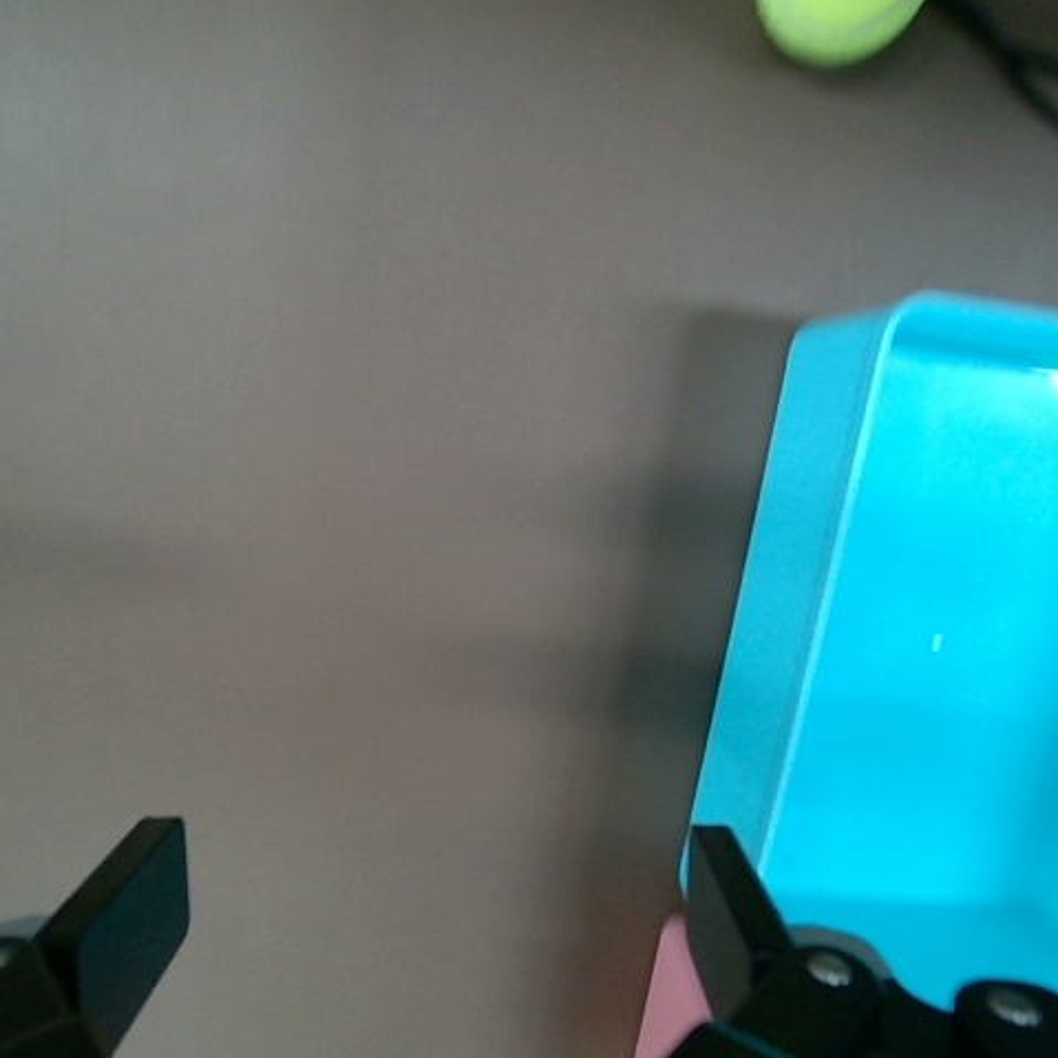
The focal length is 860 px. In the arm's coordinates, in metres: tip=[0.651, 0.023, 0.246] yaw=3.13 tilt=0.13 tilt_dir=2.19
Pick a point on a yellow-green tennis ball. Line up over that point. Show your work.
Yellow-green tennis ball: pixel (827, 32)
Going straight down, the gripper lands at: (431, 542)
Error right in the picture: about 0.158 m
Error up in the picture: about 0.209 m
Picture right, in the arm's axes = (cos(yaw), sin(yaw)) = (cos(3.13), sin(3.13)) = (-1.000, 0.012)
Picture up, in the arm's axes = (-sin(yaw), cos(yaw)) = (-0.012, -1.000)
Move = error right * picture right + error up * picture up = 0.158 * (-1.000, 0.012) + 0.209 * (-0.012, -1.000) = (-0.161, -0.207) m
Goal = tip + move = (0.651, 0.023) + (-0.161, -0.207) = (0.490, -0.184) m
Length of the move = sqrt((-0.161)^2 + (-0.207)^2) = 0.262 m
Already lined up (within 0.02 m)? 0.262 >= 0.02, so no
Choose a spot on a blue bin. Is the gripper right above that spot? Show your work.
Blue bin: pixel (953, 769)
Going straight down, the gripper lands at: (431, 542)
Error right in the picture: about 0.281 m
Error up in the picture: about -0.138 m
Picture right, in the arm's axes = (cos(yaw), sin(yaw)) = (cos(3.13), sin(3.13)) = (-1.000, 0.012)
Picture up, in the arm's axes = (-sin(yaw), cos(yaw)) = (-0.012, -1.000)
Move = error right * picture right + error up * picture up = 0.281 * (-1.000, 0.012) + (-0.138) * (-0.012, -1.000) = (-0.279, 0.141) m
Goal = tip + move = (0.651, 0.023) + (-0.279, 0.141) = (0.372, 0.164) m
Length of the move = sqrt((-0.279)^2 + 0.141^2) = 0.313 m
Lined up (within 0.02 m)? 0.313 >= 0.02, so no
